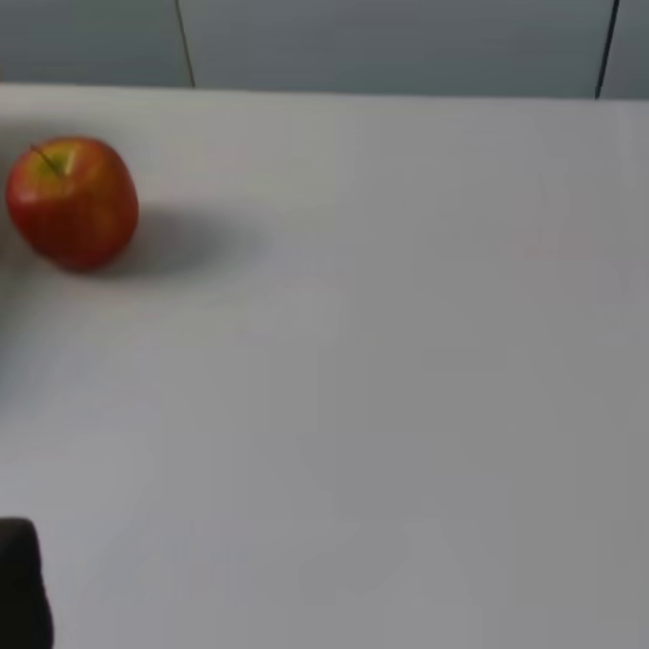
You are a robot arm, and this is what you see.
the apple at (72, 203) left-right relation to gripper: Left
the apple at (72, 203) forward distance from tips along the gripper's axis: 15.6 inches
